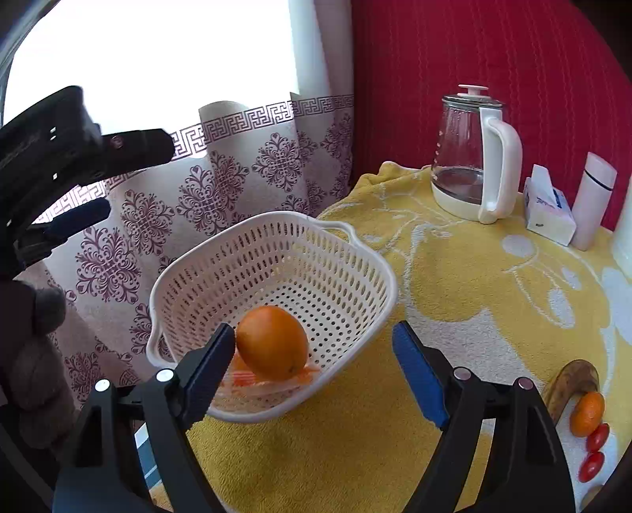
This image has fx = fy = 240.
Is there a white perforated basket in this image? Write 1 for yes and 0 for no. 1
